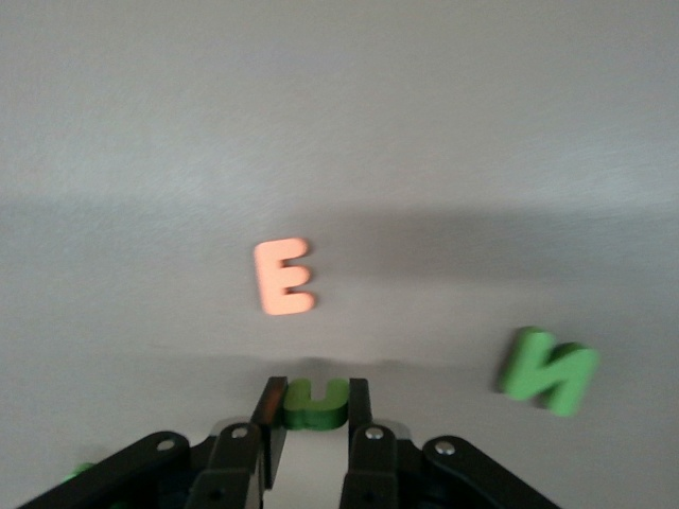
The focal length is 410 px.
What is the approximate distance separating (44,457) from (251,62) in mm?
207

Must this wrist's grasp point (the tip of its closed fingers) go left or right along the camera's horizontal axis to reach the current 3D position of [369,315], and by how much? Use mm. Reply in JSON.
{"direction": "right", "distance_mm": 22}

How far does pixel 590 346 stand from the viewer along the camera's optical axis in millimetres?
180

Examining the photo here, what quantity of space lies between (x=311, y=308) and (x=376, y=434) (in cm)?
7.5

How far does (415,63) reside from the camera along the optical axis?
16.9cm

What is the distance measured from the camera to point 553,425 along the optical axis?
0.185m

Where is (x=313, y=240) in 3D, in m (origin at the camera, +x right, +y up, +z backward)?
(-0.013, 0.008, -0.179)

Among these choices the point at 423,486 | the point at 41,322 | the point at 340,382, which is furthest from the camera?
the point at 41,322

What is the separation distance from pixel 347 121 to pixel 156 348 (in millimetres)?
132

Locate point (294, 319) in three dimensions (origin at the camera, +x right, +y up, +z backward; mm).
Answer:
(-22, -27, -183)

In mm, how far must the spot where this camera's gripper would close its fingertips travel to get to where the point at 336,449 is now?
36

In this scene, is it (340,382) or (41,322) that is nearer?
(340,382)

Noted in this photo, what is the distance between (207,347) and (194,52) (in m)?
0.127

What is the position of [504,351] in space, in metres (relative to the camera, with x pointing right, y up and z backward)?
(0.072, -0.041, -0.182)

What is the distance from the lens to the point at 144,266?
0.598ft

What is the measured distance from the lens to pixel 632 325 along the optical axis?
17.8 centimetres

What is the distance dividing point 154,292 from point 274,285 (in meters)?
0.056

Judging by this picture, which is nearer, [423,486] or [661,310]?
[423,486]

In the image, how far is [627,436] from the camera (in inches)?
7.25

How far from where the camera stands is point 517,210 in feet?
0.572

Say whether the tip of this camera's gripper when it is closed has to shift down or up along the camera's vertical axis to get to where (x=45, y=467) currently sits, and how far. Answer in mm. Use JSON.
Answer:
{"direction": "down", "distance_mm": 37}

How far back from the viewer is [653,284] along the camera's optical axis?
0.176 m

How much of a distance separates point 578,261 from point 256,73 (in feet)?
0.521

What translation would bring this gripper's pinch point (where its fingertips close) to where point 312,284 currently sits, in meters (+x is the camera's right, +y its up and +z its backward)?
(-0.003, 0.051, -0.016)

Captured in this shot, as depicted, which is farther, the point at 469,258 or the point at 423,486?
the point at 469,258

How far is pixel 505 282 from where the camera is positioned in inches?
7.01

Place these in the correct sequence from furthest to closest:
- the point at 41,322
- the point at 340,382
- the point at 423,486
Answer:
1. the point at 41,322
2. the point at 340,382
3. the point at 423,486
